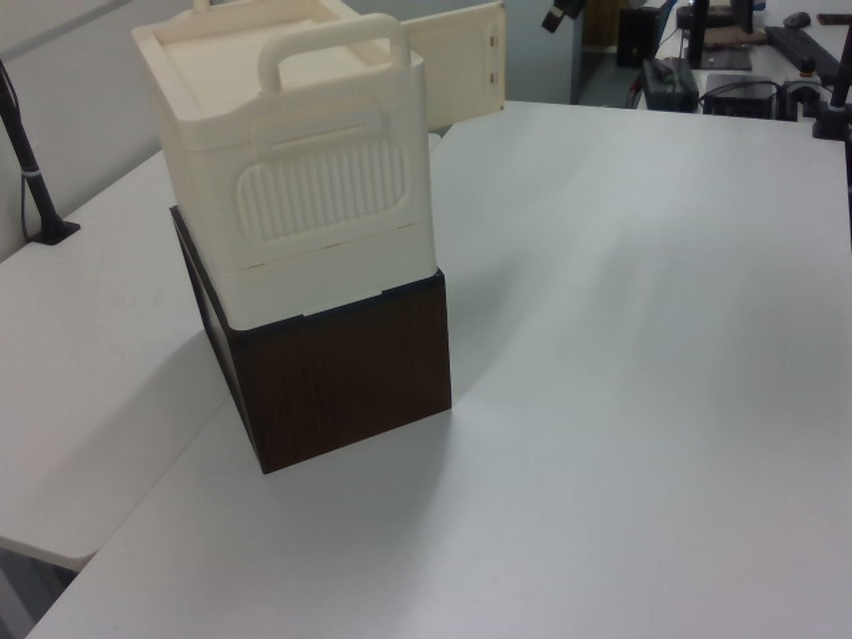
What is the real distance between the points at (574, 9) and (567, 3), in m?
0.12
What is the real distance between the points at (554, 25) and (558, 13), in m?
0.02
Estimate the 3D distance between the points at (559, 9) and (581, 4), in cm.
10.1
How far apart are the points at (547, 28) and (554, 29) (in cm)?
1.0
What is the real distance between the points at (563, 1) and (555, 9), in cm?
2.6
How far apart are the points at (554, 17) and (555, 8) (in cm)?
1.3
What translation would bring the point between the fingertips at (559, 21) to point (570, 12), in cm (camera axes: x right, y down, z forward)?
2.1, -2.5, 2.9
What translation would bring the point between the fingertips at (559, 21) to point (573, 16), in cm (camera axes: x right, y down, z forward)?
2.5, -1.9, 3.0
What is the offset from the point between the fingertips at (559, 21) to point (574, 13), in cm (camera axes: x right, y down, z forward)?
2.7, -2.2, 2.7
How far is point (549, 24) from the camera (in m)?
1.15
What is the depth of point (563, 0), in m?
1.11
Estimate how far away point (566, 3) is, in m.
1.10
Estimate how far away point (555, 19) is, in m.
1.14
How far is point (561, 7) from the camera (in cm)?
111.2
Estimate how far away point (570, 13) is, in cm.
122.4
